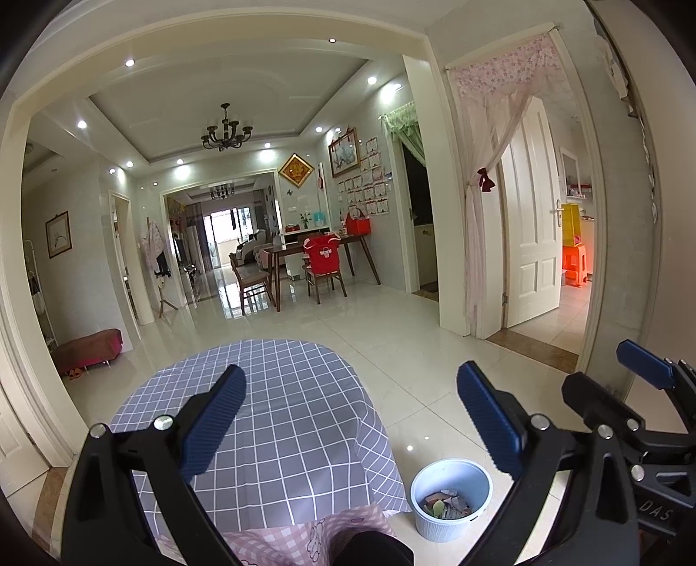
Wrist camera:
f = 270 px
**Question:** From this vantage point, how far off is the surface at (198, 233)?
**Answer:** 15.3 feet

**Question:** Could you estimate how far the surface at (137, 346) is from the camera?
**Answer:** 8.4 feet

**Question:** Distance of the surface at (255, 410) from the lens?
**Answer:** 1.4 feet

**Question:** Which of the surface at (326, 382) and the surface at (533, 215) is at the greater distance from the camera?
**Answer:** The surface at (533, 215)

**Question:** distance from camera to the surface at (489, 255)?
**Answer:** 5.5 feet

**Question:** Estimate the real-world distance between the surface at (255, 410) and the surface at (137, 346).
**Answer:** 10.9 feet

